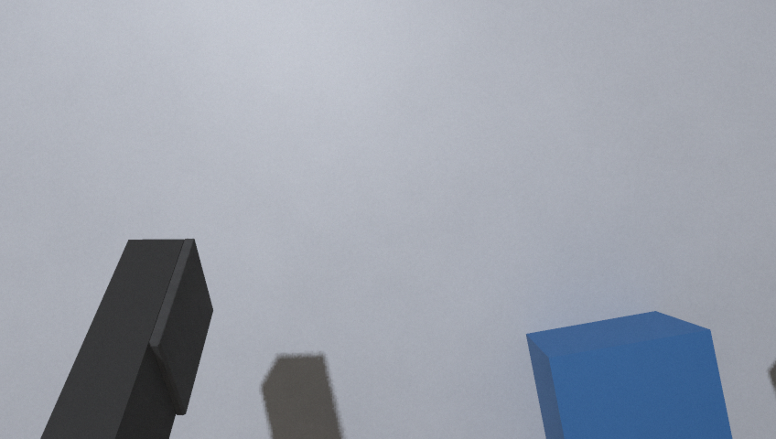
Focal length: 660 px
How far would my fingertips travel in a straight line to get to the block in inches? -> 1.3
Left of the end effector or right of it, where's the surface at (705, 241)? -> right
what's the side-to-side gap from the fingers to the surface at (176, 198)
Report lengths in inches. -> left: 2.7
how far to the surface at (483, 143) from the fingertips
Report lengths in inches. -> 1.9
